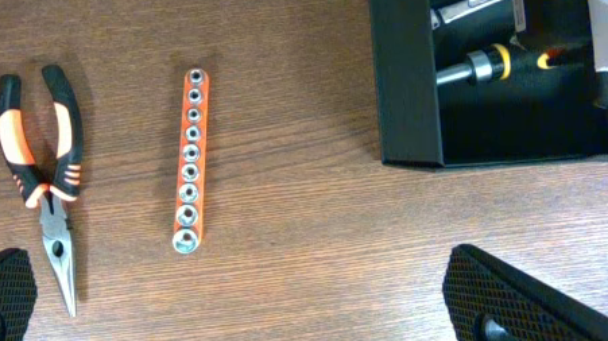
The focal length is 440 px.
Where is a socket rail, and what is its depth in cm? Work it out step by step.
Position in the image: (192, 163)
Endpoints: (186, 254), (200, 67)
Apparent size = √((200 − 186)² + (254 − 67)²) = 188 px
Actual size ≈ 12.1 cm
Depth = focal length × actual size / apparent size = 440 × 12.1 / 188 = 28.3 cm
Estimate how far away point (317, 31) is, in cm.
31.1
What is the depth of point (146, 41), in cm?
30.9
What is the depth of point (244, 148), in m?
0.30
